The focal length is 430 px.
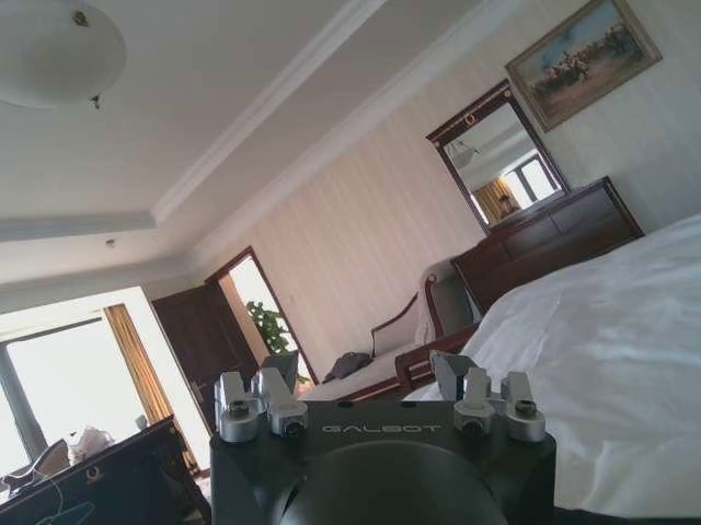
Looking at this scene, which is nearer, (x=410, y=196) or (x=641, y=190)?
(x=641, y=190)

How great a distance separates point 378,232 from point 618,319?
333.8cm

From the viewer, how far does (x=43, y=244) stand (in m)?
3.300

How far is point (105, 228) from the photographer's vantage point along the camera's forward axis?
3.616 m

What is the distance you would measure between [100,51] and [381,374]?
8.915 ft

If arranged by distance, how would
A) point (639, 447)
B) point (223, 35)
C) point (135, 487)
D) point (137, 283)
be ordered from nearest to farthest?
point (639, 447)
point (223, 35)
point (135, 487)
point (137, 283)

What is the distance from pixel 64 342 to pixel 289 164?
2.821 m

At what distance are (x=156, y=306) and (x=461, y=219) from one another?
3239 millimetres

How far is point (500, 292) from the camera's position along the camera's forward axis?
308.6 centimetres

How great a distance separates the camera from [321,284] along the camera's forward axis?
4.423 meters

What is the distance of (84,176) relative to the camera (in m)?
2.974

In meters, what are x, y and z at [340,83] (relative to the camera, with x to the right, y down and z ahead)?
(-0.044, -1.421, 3.311)

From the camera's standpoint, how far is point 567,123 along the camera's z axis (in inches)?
122.38

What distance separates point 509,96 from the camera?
10.610ft

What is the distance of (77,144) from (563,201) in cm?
311.3

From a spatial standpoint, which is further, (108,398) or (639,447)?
(108,398)

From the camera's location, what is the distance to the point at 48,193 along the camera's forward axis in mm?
2937

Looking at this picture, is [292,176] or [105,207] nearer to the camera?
[105,207]

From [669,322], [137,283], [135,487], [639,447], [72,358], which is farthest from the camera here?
[137,283]

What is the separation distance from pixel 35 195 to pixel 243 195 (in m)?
1.867

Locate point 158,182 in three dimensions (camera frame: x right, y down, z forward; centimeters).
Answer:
(-156.2, -70.8, 356.1)

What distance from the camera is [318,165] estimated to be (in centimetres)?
421.7

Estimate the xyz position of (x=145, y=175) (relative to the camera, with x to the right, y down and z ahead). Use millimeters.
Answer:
(-1580, -721, 3362)
